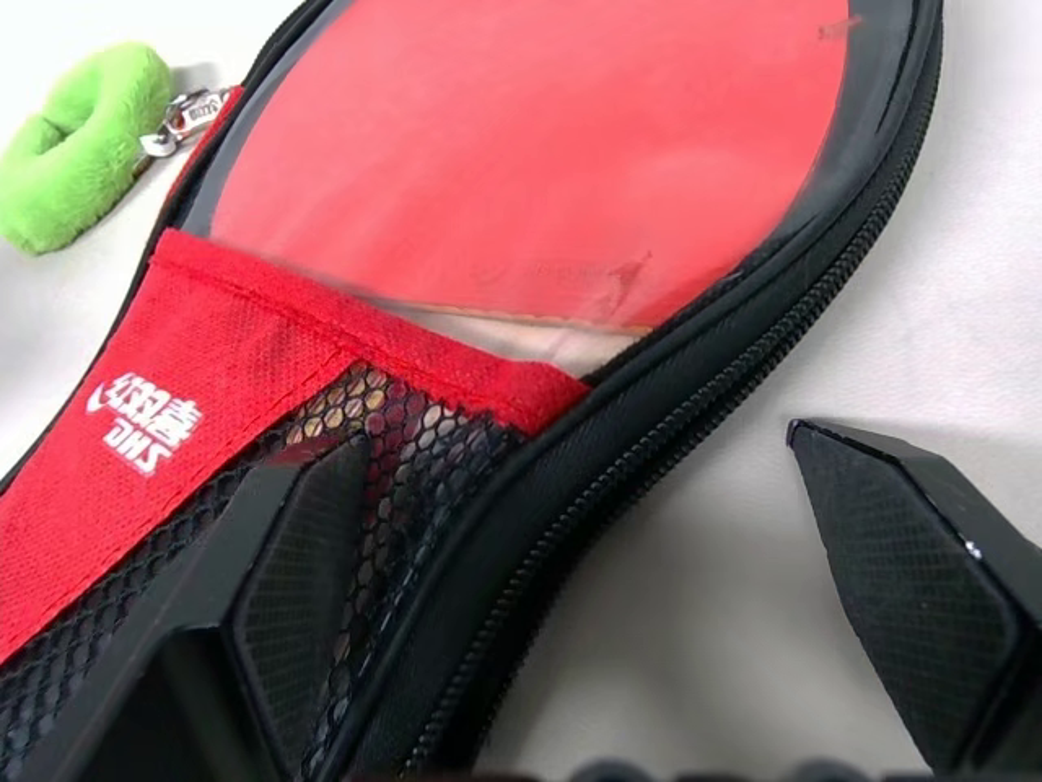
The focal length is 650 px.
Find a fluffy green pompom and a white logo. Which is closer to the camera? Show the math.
Fluffy green pompom: pixel (67, 166), depth ≈ 21.3 cm
White logo: pixel (153, 422), depth ≈ 12.7 cm
Comparison: 12.7 < 21.3
Closer to the camera: white logo
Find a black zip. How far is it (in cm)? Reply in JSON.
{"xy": [645, 463], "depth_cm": 9.6}
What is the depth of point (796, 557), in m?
0.096
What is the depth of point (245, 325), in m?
0.130
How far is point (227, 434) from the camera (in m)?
0.119
